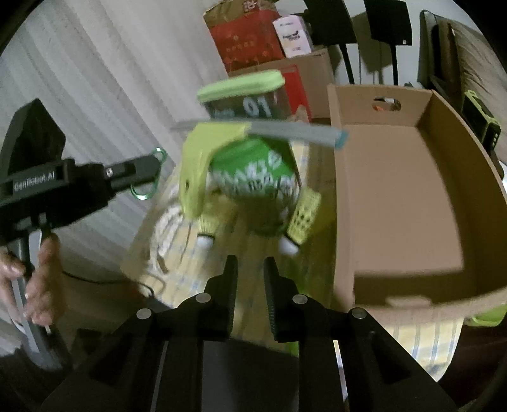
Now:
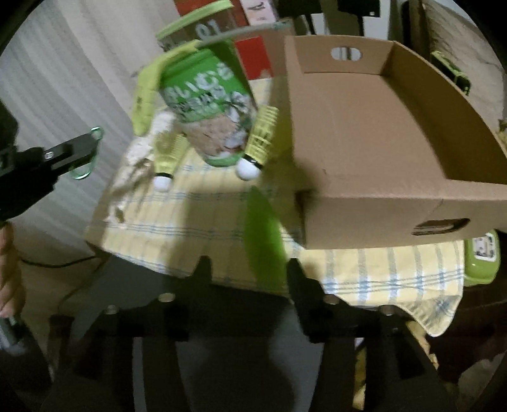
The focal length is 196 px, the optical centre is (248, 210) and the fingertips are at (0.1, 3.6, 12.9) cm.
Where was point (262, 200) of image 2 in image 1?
[299, 276]
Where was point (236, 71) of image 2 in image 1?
[284, 156]
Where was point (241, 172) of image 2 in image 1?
[282, 249]
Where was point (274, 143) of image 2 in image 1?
[313, 227]
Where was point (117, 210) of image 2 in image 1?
[157, 256]
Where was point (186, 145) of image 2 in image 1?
[229, 210]
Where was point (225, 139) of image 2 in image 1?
[269, 217]
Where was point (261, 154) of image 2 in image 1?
[301, 236]
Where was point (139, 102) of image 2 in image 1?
[187, 184]
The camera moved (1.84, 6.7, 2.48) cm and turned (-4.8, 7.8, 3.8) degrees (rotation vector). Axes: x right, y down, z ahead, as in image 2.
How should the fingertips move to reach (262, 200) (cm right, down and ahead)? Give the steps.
In image 1: (299, 276)
Lens distortion: too large to triangulate
Depth by eye ≈ 19.9 cm
Right of the camera = (x − centre x) × depth ÷ focal length = (262 − 248) × 19.9 ÷ 196 = 1.4 cm
Down from the camera = (y − centre y) × depth ÷ focal length = (200 − 210) × 19.9 ÷ 196 = -1.0 cm
Offset = (right, down, depth) − fingertips = (1.4, -1.0, 19.9) − (0.1, 3.6, 12.9) = (1.3, -4.6, 7.0) cm
If I closed now, would that point be between the fingertips? no
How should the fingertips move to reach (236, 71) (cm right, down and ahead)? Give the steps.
In image 1: (284, 156)
Lens distortion: too large to triangulate
Depth by eye ≈ 15.6 cm
Right of the camera ≈ -1.2 cm
Down from the camera ≈ -13.5 cm
Offset = (right, down, depth) − fingertips = (-1.2, -13.5, 15.6) − (0.1, 3.6, 12.9) = (-1.3, -17.1, 2.7) cm
If I closed now, would that point be between the fingertips? no
